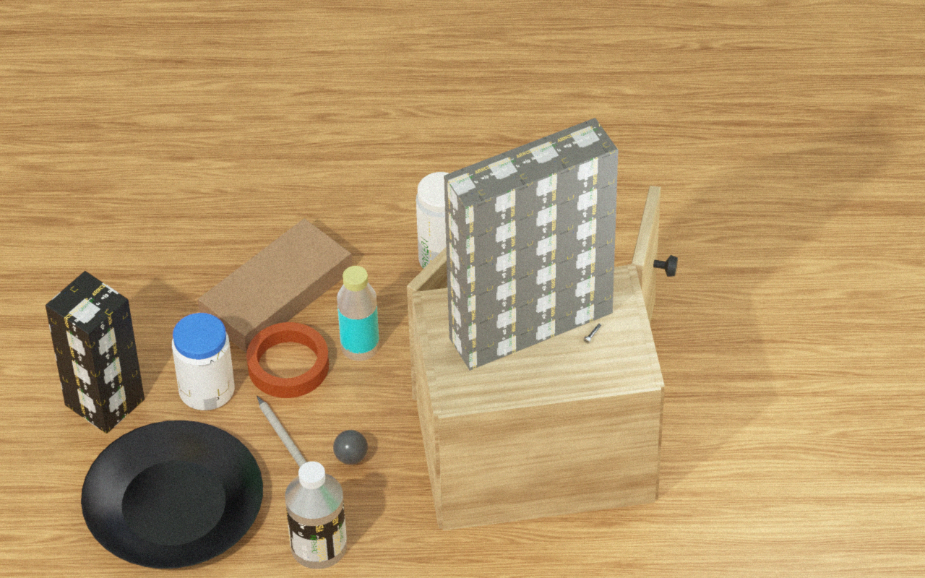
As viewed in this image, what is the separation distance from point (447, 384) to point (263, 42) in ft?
2.76

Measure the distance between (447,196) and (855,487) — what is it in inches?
26.99

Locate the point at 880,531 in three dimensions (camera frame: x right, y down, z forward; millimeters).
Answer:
(499, 290, 3576)

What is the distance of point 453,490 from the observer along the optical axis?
3528 millimetres

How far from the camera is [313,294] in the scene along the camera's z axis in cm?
380.6

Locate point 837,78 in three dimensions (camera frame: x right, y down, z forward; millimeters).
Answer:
(507, -285, 4047)

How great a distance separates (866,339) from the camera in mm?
3761

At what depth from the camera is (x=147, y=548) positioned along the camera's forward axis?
11.705ft

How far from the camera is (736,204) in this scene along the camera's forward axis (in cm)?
390.8

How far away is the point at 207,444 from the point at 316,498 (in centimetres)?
24.3

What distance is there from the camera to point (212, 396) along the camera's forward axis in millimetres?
3682

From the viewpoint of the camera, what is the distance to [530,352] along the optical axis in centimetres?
347.2

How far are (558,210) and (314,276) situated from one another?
0.57 metres

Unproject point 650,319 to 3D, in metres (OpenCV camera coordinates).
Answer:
(0.236, 0.039, 3.771)

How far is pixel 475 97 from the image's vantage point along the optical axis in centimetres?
403.7

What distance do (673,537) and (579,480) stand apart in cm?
13.5

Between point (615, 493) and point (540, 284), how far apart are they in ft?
1.06

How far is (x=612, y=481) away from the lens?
3561mm
